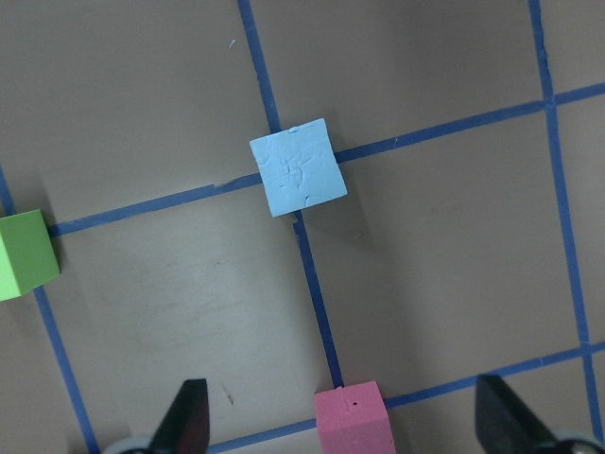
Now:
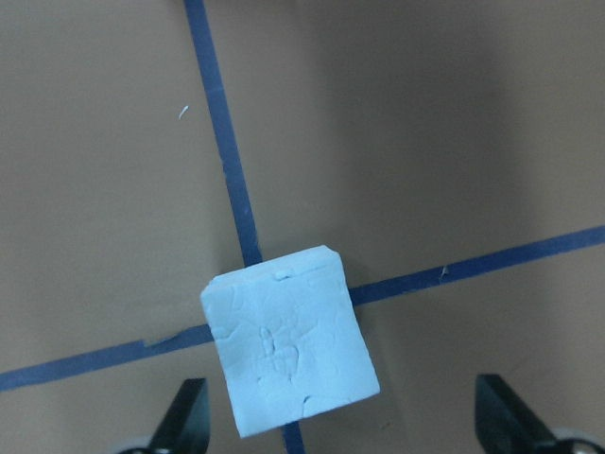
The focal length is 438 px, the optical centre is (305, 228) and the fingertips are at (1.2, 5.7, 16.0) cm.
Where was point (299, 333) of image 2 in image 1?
[302, 162]
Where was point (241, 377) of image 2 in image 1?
[272, 185]
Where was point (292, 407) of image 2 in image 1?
[300, 201]
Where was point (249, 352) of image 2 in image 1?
[276, 171]
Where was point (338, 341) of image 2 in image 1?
[324, 167]
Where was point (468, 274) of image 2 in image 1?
[412, 142]
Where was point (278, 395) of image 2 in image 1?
[292, 195]
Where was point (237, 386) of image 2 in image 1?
[270, 189]
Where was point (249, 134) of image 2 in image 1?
[272, 56]
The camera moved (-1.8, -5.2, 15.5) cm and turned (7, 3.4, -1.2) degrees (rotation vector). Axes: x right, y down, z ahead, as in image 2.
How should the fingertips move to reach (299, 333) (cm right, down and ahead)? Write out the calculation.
In image 1: (302, 162)
Lens distortion: small
Without the rotation = (302, 162) rotated by (-7, -3.4, 1.2) degrees = (277, 216)
Disparity in y = 216 - 333 = -117 px
Pixels from centre = 216 - 228 = -12 px
Depth = (focal length * move down - pixels from centre * move ahead) / disparity = (438 * (-5.2) - (-12) * 15.5) / (-117) = (-2277.6 - (-186)) / (-117) = -2091.6 / (-117) = 17.9 cm
Right of the camera = (x - centre x) * depth / focal length = (299 - 305) * 17.9 / 438 = -0.2 cm
Down from the camera = (y - centre y) * depth / focal length = (333 - 228) * 17.9 / 438 = 4.3 cm
From the fingertips = (right, down, depth) - fingertips = (-0.2, 4.3, 17.9) - (1.2, 5.7, 16.0) = (-1.4, -1.4, 1.9) cm
Between the fingers? no
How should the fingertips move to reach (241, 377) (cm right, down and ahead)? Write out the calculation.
In image 1: (272, 185)
Lens distortion: small
Without the rotation = (272, 185) rotated by (-7, -3.4, 1.2) degrees = (246, 238)
Disparity in y = 238 - 377 = -139 px
Pixels from centre = 238 - 228 = 10 px
Depth = (focal length * move down - pixels from centre * move ahead) / disparity = (438 * (-5.2) - 10 * 15.5) / (-139) = (-2277.6 - 155) / (-139) = -2432.6 / (-139) = 17.5 cm
Right of the camera = (x - centre x) * depth / focal length = (241 - 305) * 17.5 / 438 = -2.6 cm
Down from the camera = (y - centre y) * depth / focal length = (377 - 228) * 17.5 / 438 = 6.0 cm
From the fingertips = (right, down, depth) - fingertips = (-2.6, 6.0, 17.5) - (1.2, 5.7, 16.0) = (-3.8, 0.3, 1.5) cm
Between the fingers? no
